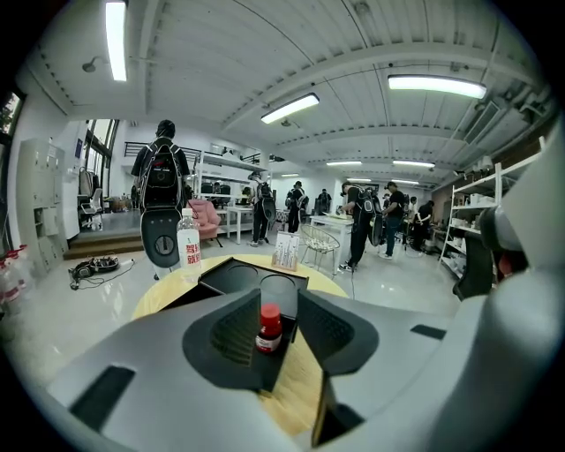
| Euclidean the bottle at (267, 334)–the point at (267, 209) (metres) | 2.429 |
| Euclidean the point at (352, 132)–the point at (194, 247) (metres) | 3.640 |
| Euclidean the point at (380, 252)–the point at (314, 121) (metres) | 3.397 |
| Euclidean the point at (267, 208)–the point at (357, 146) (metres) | 3.297 |
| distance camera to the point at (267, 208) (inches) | 99.7 |
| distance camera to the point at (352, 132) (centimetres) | 251.3 |
